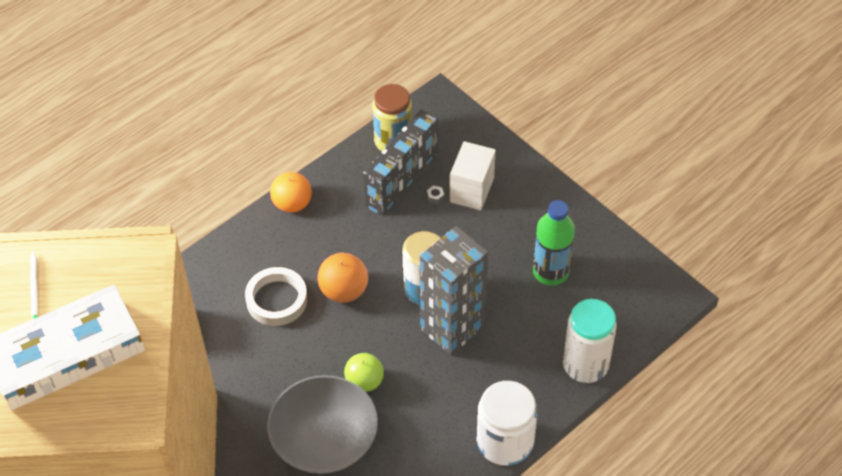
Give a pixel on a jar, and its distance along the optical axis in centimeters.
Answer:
(589, 340), 218.1 centimeters

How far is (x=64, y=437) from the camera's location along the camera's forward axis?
1746 millimetres

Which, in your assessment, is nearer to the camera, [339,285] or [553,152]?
[339,285]

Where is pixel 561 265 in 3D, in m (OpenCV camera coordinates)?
(0.226, 0.044, 2.344)

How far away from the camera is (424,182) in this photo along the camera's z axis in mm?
2512

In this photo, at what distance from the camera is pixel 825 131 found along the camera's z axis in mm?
3757

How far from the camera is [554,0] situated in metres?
4.037

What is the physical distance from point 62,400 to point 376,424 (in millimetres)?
565

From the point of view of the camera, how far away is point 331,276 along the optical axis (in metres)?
2.321

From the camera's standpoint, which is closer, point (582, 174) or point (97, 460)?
point (97, 460)

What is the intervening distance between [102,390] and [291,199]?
28.25 inches

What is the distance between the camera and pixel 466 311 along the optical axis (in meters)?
2.249

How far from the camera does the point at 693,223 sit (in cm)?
359.2

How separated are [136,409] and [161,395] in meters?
0.034

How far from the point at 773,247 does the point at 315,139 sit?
46.55 inches

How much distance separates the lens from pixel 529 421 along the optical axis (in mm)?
2119

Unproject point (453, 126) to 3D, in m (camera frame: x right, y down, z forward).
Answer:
(0.057, -0.198, 2.585)

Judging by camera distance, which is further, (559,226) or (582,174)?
(582,174)

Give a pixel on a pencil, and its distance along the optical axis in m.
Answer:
[34, 286], 1.865 m
